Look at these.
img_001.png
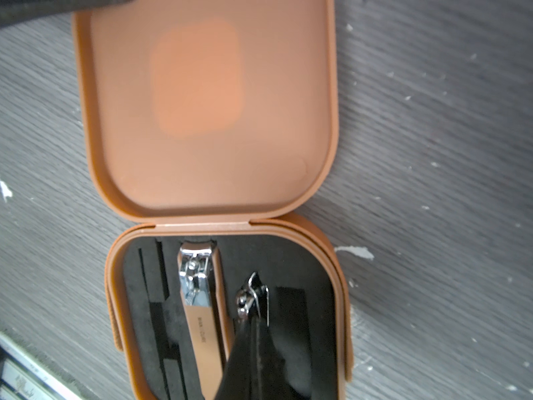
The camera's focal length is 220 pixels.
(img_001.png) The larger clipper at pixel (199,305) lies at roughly nine centimetres from the camera.
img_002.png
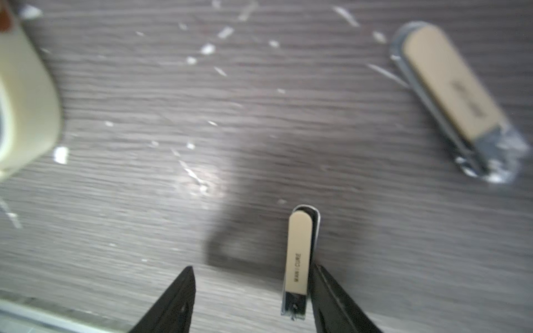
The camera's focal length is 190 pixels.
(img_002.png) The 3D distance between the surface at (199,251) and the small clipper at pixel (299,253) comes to six centimetres.
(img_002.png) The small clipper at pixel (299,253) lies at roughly nine centimetres from the camera.
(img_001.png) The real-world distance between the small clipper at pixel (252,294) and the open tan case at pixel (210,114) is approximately seven centimetres.
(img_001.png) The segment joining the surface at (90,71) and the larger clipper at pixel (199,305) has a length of eleven centimetres.
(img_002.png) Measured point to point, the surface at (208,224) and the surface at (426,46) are eleven centimetres apart.
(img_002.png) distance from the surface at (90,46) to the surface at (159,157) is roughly five centimetres
